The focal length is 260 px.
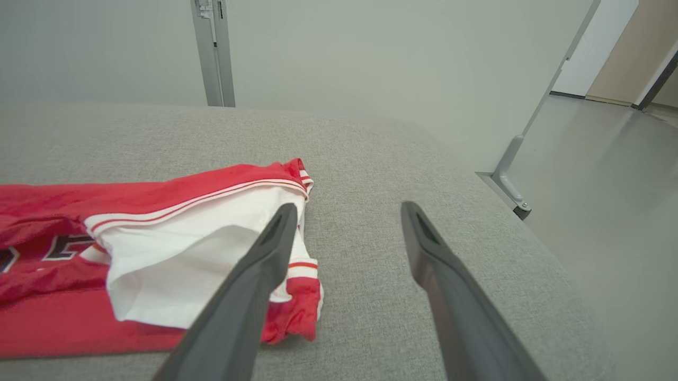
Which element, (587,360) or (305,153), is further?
(305,153)

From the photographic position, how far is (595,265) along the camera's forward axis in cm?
116.9

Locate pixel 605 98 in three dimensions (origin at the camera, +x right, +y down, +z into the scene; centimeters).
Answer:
(338.6, -114.6, 312.1)

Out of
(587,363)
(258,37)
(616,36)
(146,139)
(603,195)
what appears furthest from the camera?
(616,36)

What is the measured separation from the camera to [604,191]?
5.511ft

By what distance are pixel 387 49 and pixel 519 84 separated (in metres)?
0.464

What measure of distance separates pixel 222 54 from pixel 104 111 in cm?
35.9

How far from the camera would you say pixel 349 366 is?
0.545 ft

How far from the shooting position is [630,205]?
157.2cm

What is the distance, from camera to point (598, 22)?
8.335 ft

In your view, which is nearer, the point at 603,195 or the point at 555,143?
the point at 603,195

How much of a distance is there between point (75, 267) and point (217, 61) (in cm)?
61.0

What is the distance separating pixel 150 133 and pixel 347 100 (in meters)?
0.539

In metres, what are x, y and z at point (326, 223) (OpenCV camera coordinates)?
(-0.011, 0.033, 0.250)

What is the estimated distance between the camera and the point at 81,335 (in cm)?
14.9

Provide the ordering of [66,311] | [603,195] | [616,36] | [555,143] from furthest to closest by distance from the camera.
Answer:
[616,36] > [555,143] > [603,195] > [66,311]

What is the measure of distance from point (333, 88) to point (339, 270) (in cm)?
61.7

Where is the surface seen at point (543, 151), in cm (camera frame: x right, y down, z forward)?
(163.2, -30.0, 202.5)

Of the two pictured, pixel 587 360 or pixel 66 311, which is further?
pixel 587 360

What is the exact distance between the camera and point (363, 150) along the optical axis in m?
0.373

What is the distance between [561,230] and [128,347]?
1763mm

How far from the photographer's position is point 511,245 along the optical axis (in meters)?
0.274

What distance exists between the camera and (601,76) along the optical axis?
9.676 ft
